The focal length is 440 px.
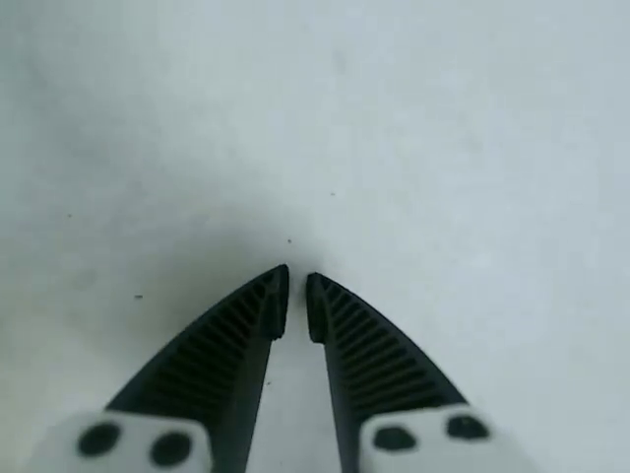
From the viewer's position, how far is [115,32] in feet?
0.359

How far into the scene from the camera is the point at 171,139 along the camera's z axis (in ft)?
0.386

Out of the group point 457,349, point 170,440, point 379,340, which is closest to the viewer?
point 170,440

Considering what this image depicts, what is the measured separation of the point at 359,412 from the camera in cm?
8.8

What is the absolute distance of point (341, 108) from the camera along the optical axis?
0.118m

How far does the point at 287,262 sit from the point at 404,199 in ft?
0.126

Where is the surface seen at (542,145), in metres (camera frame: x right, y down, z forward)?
(0.061, -0.025, 0.123)

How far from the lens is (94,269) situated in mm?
128

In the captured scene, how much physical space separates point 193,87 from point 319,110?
0.108ft

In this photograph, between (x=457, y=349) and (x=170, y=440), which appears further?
(x=457, y=349)

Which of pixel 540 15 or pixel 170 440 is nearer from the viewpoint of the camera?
pixel 170 440

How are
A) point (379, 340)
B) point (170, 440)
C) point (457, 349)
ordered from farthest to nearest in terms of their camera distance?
point (457, 349) → point (379, 340) → point (170, 440)

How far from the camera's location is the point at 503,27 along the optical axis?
11.2cm

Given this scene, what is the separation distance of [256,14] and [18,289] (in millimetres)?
102

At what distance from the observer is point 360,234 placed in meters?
0.129

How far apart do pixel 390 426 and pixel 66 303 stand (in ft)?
0.336

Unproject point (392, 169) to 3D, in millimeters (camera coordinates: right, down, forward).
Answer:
(19, -19, 124)

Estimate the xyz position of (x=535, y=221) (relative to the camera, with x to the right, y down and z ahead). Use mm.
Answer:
(62, -5, 130)

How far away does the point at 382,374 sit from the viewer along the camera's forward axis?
9.5 cm

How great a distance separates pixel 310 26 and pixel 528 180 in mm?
73

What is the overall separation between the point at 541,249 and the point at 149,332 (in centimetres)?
12.0

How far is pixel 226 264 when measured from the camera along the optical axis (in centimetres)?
12.9
